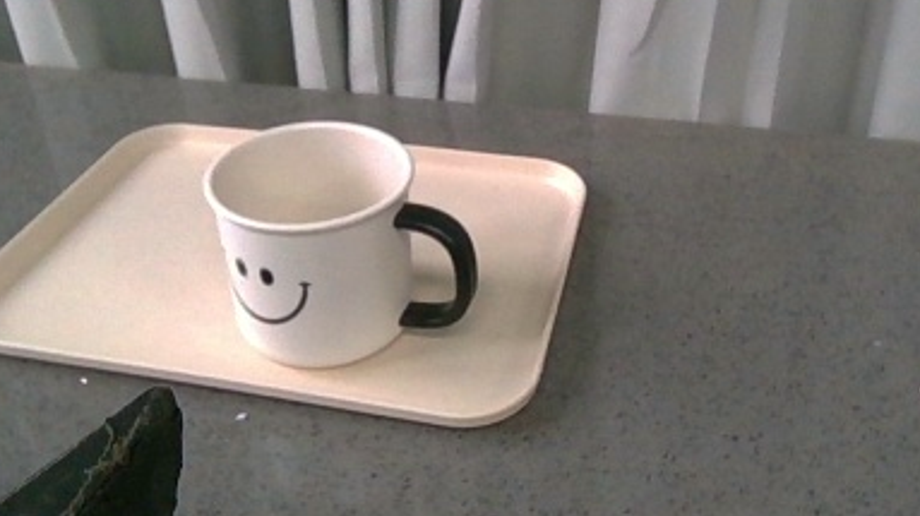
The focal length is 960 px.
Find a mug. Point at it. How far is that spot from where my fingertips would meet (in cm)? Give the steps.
Where the fingertips would meet: at (575, 420), depth: about 10.0 cm
Mug: at (311, 195), depth: about 48.2 cm
Forward = object depth - fingertip depth = 48.2 - 10.0 = 38.2 cm
Right of the fingertips: about -10.3 cm
Down from the fingertips: about -2.8 cm
Distance = sqrt(forward^2 + right^2 + down^2) = sqrt(38.2^2 + (-10.3)^2 + (-2.8)^2) = 39.7 cm
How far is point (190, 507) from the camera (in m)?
0.389
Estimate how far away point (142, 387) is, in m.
0.450
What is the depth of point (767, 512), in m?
0.384
